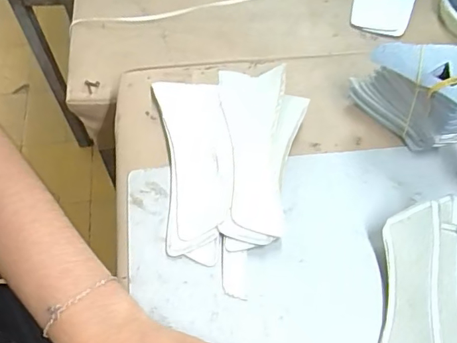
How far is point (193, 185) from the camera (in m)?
0.386
